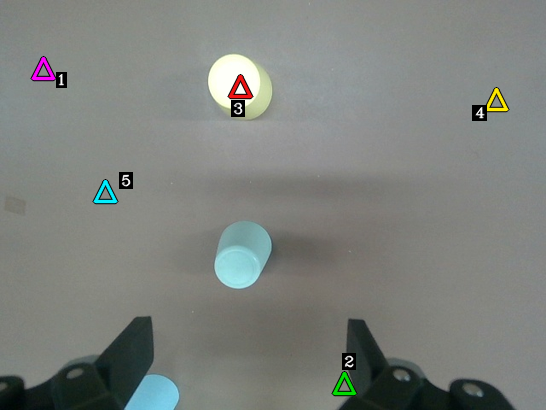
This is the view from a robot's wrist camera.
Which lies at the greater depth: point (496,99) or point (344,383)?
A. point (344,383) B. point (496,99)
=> A
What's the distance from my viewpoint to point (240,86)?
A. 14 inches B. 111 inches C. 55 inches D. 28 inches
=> A
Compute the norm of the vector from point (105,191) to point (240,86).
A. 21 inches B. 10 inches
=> B
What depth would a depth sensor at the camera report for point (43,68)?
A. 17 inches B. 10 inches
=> A
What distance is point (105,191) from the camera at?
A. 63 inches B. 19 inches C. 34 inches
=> B
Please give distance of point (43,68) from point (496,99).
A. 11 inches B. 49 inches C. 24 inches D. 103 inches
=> C
